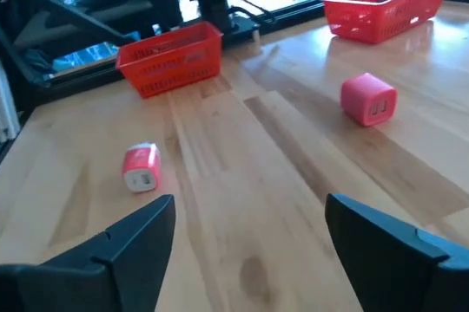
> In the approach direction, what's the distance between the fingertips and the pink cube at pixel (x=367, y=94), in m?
0.151
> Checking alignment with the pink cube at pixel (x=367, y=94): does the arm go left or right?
right
